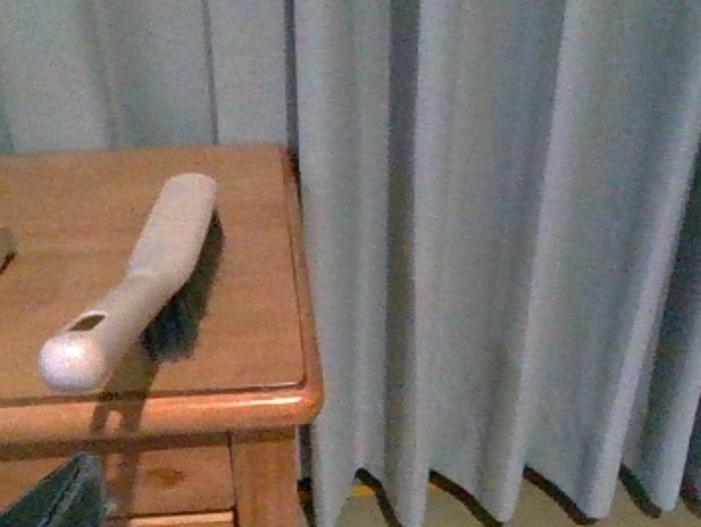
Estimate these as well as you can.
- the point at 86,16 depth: 734 millimetres
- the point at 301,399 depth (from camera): 424 millimetres
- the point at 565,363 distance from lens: 982 millimetres
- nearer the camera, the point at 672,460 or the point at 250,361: the point at 250,361
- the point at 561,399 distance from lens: 1011 millimetres
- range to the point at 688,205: 889 millimetres
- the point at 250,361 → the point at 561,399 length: 669 millimetres
